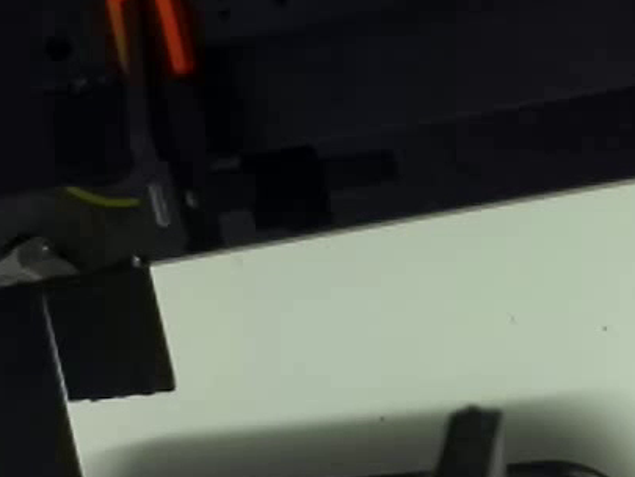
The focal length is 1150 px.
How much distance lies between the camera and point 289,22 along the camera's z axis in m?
0.485

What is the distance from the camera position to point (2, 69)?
548 mm

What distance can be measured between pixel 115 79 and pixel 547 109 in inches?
7.27

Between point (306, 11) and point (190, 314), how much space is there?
13.0 centimetres

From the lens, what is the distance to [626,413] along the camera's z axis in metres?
0.411

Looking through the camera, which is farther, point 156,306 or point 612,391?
point 156,306

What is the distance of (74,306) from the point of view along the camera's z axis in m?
0.500

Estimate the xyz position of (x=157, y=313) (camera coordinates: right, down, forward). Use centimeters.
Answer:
(-6.1, 3.0, 48.5)

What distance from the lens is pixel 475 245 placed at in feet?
1.401

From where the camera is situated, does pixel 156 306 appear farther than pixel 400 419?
Yes

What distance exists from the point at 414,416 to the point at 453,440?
30.6 centimetres

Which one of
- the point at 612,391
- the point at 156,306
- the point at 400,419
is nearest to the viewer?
the point at 612,391

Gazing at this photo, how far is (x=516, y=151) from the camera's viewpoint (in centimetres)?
47.0

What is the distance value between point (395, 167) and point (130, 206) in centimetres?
11.6

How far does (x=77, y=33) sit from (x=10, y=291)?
0.112 m

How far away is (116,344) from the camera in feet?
1.622

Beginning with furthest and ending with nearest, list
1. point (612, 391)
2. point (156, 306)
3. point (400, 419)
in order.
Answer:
1. point (156, 306)
2. point (400, 419)
3. point (612, 391)

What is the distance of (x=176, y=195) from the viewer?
479 mm

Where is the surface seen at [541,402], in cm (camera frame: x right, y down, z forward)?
(8.3, 6.1, 42.4)

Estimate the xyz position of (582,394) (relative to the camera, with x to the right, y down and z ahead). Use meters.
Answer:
(0.097, 0.058, 0.417)

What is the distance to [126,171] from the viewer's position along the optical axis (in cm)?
52.6

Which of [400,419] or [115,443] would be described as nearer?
[400,419]

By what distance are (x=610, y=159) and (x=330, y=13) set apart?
0.416 ft
